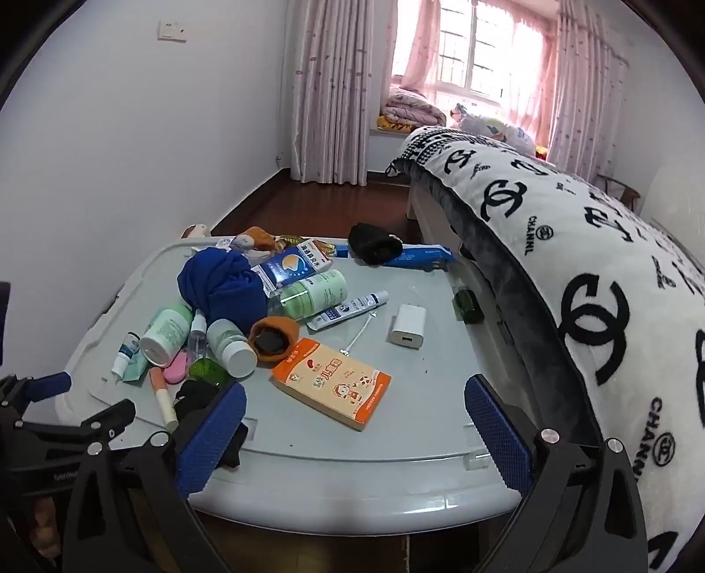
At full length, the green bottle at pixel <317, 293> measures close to 10.5 cm.
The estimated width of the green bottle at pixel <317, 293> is 4.5 cm.
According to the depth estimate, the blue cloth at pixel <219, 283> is 28.2 cm from the camera.
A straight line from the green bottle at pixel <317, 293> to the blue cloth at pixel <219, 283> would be 11.8 cm long.
